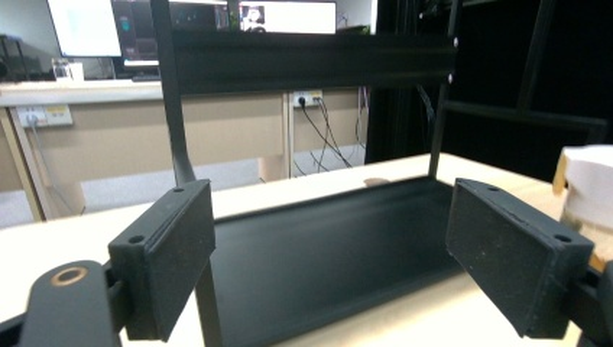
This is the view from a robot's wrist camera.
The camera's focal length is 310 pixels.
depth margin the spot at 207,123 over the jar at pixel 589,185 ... 127.8 cm.
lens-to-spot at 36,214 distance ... 128.2 cm.
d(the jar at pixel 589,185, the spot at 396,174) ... 32.7 cm.
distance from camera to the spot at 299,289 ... 24.0 cm.
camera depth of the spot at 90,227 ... 36.4 cm.
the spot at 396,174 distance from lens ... 52.3 cm.
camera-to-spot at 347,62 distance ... 32.9 cm.
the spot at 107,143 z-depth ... 131.2 cm.
